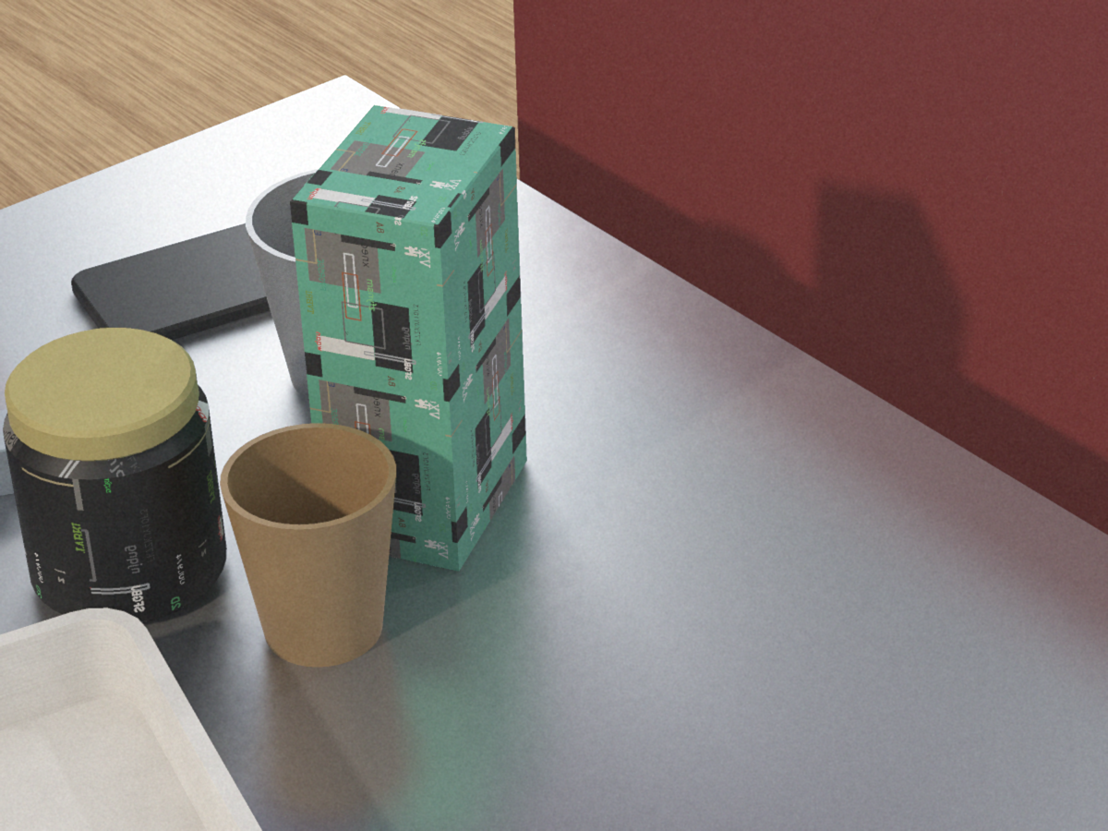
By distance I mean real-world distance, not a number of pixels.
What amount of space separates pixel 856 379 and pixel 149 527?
1.671 ft

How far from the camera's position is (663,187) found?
146.6cm

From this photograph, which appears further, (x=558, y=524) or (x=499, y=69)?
(x=499, y=69)

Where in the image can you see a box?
(419,316)

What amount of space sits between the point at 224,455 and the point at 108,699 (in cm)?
16.9

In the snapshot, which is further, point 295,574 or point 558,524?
point 558,524

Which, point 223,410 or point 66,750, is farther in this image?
point 223,410

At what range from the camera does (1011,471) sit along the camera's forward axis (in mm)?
1321

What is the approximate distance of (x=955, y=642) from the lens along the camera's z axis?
102.5cm

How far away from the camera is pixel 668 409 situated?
1162 millimetres

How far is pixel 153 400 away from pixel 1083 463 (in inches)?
20.05

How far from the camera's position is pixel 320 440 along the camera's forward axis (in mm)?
1023

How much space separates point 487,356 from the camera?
1052 millimetres

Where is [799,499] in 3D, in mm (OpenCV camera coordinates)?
(108, 37, 1104)

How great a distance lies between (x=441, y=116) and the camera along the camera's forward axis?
103.8cm

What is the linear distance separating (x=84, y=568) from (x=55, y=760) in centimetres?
8.5

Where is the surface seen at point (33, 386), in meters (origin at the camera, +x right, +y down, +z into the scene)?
(-0.210, -0.012, 1.011)

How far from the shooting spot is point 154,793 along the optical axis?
95.9 centimetres
